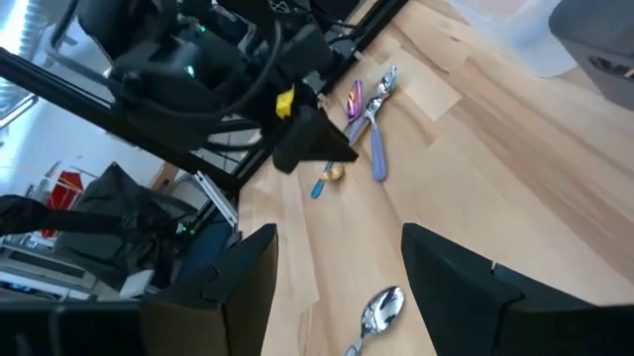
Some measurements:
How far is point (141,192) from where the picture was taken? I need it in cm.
roughly 166.5cm
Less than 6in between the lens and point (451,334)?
yes
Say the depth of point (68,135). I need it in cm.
roughly 406.6cm
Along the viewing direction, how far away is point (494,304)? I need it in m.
roughly 0.062m
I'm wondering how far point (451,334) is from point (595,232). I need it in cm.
roughly 21.2cm
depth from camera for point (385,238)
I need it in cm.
roughly 35.8cm
